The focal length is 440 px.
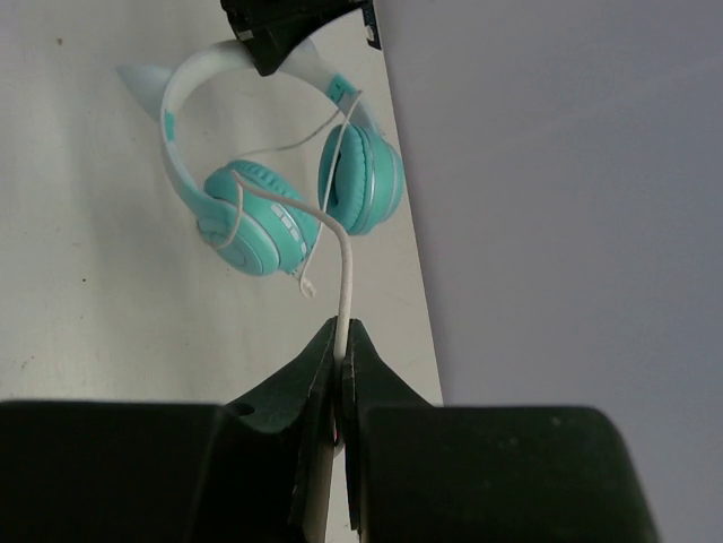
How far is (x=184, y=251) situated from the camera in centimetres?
47.2

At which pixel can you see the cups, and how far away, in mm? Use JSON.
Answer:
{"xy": [254, 226], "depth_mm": 297}

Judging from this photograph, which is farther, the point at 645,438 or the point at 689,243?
the point at 645,438

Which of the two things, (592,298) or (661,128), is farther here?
(592,298)

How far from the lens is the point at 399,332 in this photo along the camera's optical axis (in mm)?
681

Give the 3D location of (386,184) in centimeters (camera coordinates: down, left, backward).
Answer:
(-7.3, -2.0, -34.7)

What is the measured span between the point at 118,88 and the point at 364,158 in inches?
11.66

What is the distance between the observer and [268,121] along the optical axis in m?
0.58

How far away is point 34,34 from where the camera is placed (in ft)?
1.34

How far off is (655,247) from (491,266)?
0.21 m

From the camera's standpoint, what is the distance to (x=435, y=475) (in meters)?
0.03

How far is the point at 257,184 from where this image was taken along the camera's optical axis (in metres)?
0.30

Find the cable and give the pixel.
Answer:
(346, 265)

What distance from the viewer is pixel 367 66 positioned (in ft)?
2.41

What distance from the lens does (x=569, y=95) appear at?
0.56 metres

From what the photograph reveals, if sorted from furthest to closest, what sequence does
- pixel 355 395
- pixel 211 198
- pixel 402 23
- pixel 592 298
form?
pixel 402 23
pixel 592 298
pixel 211 198
pixel 355 395

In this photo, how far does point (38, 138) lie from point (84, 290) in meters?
0.14

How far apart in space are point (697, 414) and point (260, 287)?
517 mm

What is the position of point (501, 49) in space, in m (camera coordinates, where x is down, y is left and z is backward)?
(-0.326, -0.198, -0.626)
